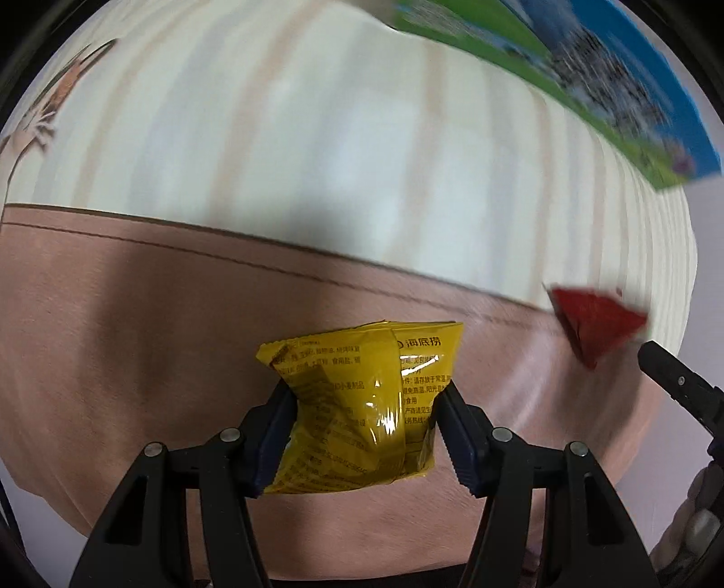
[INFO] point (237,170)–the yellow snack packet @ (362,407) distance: 0.104 metres
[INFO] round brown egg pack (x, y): not in this picture
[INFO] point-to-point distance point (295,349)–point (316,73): 0.128 metres
